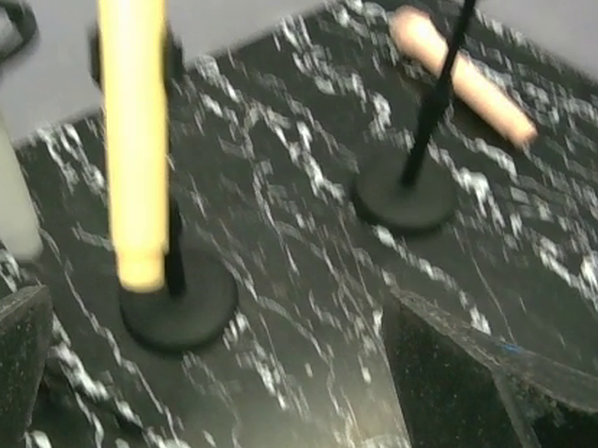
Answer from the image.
If you measured straight from the point at (397, 57) to the point at (462, 151) with a ruler, what would you get in centimetres? The distance is about 17.8cm.
Q: distance between the peach-pink microphone seen at (465, 77) and the empty stand seen at (429, 127) in centimetres? Looks like 20.1cm.
Distance, the point at (22, 151) to the yellow microphone seen at (133, 97) in centimetres? I'd say 41.7cm.
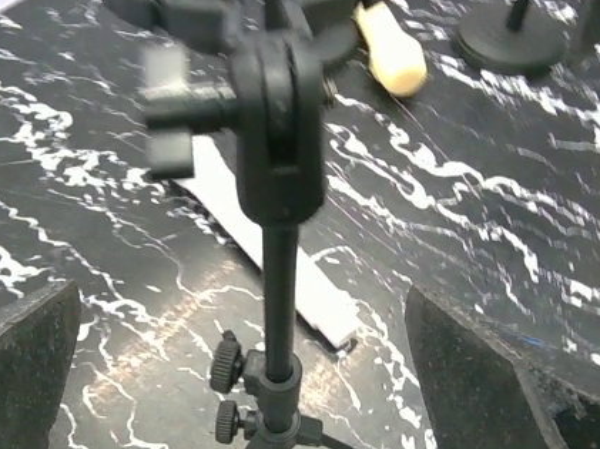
If you measured straight from the point at (562, 123) to the tripod stand seen at (281, 238) with a ruler, what would you get in centimetres? The distance is about 48.2cm.
Q: distance between the point at (43, 233) and the point at (0, 412) in centimetres? Looks like 38.6cm.
Distance, the point at (43, 24) to the point at (372, 161) in centimetres? I'd say 40.9cm.
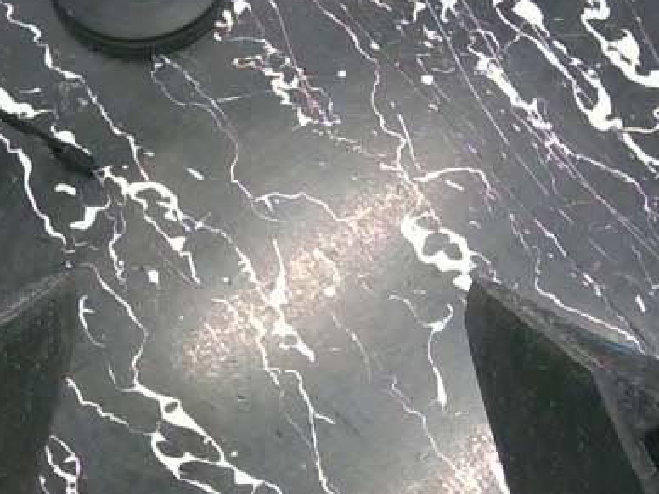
If you measured straight from the point at (253, 392) to the point at (5, 240) with a ruler, what would you get in centimetres? The distance is about 15.1cm.
Q: distance between the point at (11, 128) and the point at (116, 107) in centimetres? Looks like 5.8cm.
Distance, the point at (444, 36) to the point at (501, 321) in centimetres? I'd say 29.6cm.
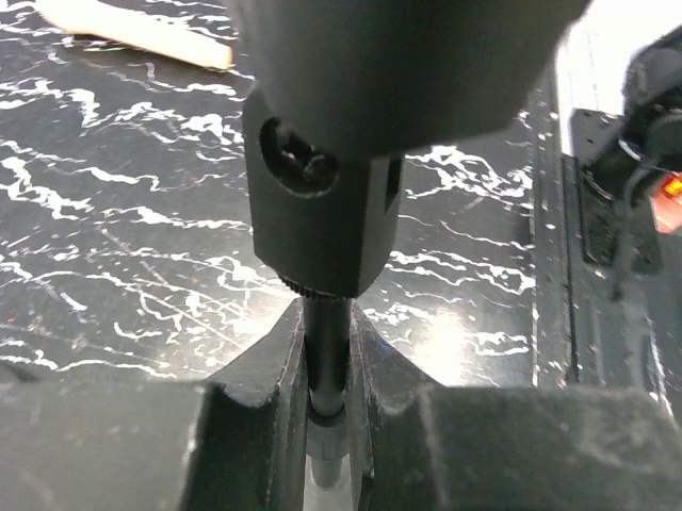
If you measured straight from the peach-pink stick seen at (139, 30) to the point at (233, 124) with a ruler, what would you get in centimetres? The distance is about 16.7cm.
Q: distance between the point at (651, 170) and the point at (19, 275) in centimetres? Looks like 56.5cm.
Distance, the point at (312, 334) to the point at (580, 339) in centimetres? I'd say 33.3cm.
